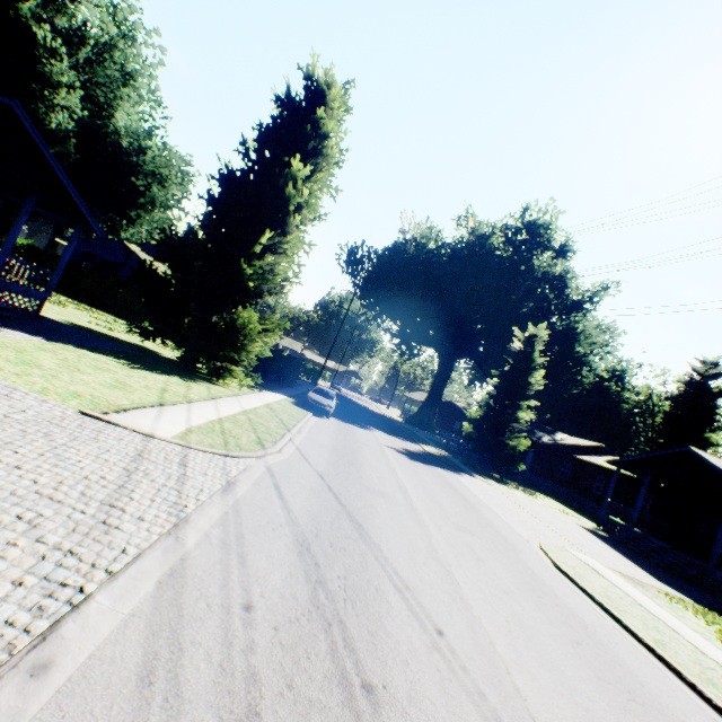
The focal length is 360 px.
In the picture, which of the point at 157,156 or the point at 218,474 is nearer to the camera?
the point at 218,474

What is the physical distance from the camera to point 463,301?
51781mm

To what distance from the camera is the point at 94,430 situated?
6.62m

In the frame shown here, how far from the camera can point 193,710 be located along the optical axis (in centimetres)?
263

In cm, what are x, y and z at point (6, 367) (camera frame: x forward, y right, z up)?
(806, -792, -14)

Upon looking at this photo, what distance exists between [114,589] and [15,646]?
2.82ft

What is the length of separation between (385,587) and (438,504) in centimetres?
711

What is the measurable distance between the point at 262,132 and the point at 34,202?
10.8m

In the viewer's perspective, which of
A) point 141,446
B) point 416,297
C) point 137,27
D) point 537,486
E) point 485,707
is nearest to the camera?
point 485,707

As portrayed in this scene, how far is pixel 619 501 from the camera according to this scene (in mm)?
30125

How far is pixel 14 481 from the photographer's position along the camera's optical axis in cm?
424

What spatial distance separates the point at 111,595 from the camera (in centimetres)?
329

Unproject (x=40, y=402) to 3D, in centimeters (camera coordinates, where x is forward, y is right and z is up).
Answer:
(694, -617, -79)

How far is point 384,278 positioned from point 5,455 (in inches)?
2160

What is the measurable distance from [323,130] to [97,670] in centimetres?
2285

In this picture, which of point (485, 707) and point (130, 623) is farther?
point (485, 707)

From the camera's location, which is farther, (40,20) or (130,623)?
(40,20)

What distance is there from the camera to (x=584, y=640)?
652 cm

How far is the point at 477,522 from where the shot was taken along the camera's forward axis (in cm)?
1180

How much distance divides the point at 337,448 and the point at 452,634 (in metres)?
9.84

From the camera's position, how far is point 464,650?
15.4 ft

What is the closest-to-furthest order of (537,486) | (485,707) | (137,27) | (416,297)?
1. (485,707)
2. (137,27)
3. (537,486)
4. (416,297)

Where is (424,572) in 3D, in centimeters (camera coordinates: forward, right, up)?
(650, 115, -381)
